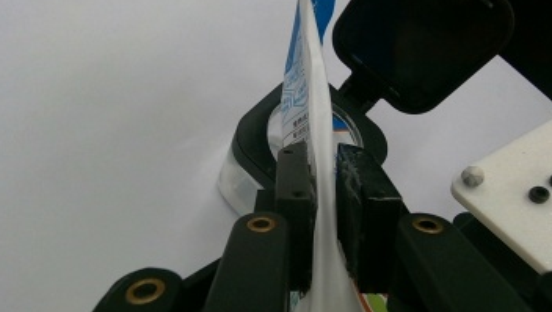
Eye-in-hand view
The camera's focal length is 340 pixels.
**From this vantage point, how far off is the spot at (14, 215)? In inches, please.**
8.0 inches

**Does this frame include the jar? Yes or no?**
Yes

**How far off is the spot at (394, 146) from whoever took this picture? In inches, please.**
12.1 inches

